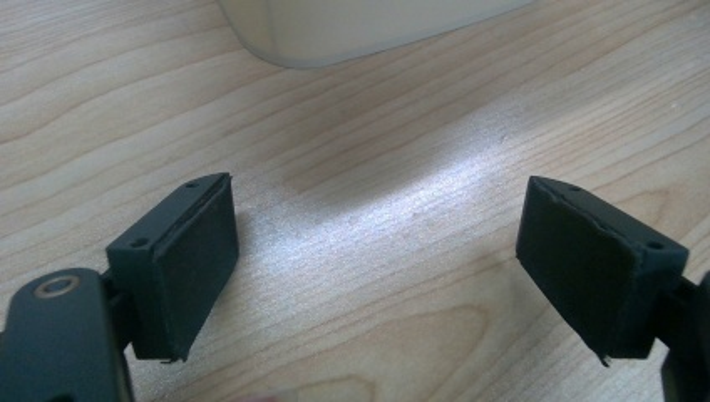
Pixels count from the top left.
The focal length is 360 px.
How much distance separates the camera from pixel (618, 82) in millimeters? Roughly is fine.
Around 139 millimetres.
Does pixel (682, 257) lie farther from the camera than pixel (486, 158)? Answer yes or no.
no
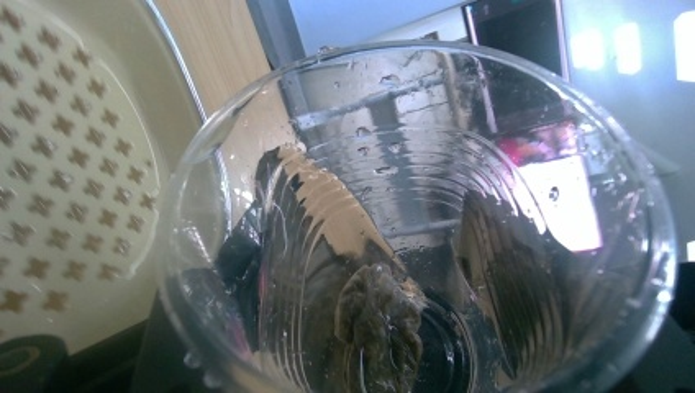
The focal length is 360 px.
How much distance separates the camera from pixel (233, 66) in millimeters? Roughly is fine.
Around 390 millimetres.
